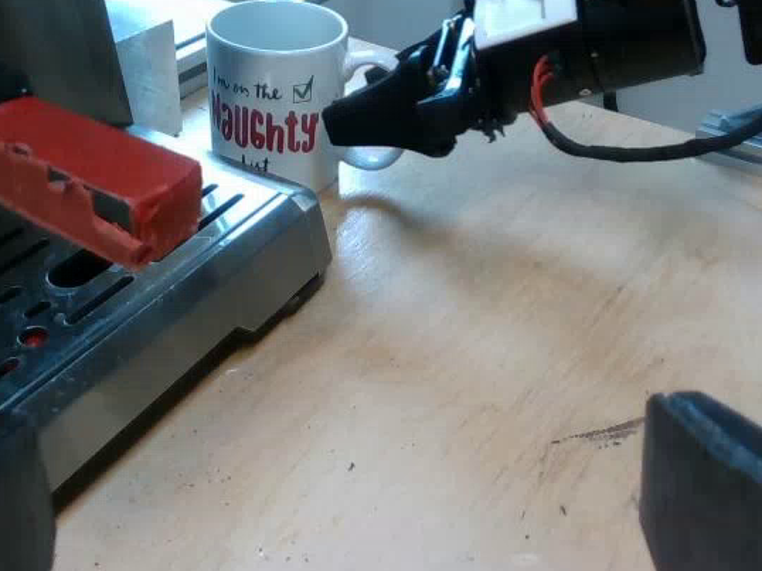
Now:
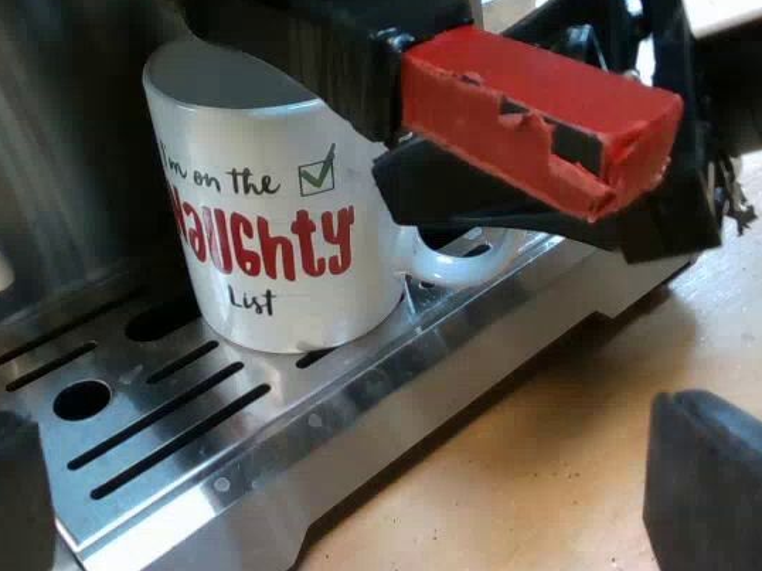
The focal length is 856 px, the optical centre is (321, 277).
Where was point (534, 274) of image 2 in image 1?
[176, 299]
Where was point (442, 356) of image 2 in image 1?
[90, 388]
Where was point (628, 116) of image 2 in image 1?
[153, 182]
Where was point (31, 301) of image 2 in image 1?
out of view
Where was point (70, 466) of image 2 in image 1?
out of view
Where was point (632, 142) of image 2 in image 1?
[155, 204]
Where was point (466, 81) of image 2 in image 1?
[17, 152]
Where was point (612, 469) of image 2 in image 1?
[259, 467]
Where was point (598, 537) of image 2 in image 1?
[247, 532]
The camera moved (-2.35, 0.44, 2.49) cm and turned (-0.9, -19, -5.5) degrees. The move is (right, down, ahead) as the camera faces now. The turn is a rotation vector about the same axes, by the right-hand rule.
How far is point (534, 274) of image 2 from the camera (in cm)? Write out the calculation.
In image 1: (176, 299)
Lens distortion: small
With the camera's turn undone = (176, 299) rotated by (0.9, 19, 5.5) degrees = (461, 285)
Shift in x = 461 - 534 = -73 px
Pixels from centre = 461 - 321 = 140 px
Depth = (focal length * move right - pixels from centre * move ahead) / shift = (856 * (-2.35) - 140 * 2.49) / (-73) = (-2011.6 - 348.6) / (-73) = -2360.2 / (-73) = 32.3 cm
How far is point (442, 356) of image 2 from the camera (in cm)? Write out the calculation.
In image 1: (90, 388)
Lens distortion: small
With the camera's turn undone = (90, 388) rotated by (0.9, 19, 5.5) degrees = (371, 362)
Shift in x = 371 - 442 = -71 px
Pixels from centre = 371 - 321 = 50 px
Depth = (focal length * move right - pixels from centre * move ahead) / shift = (856 * (-2.35) - 50 * 2.49) / (-71) = (-2011.6 - 124.5) / (-71) = -2136.1 / (-71) = 30.1 cm
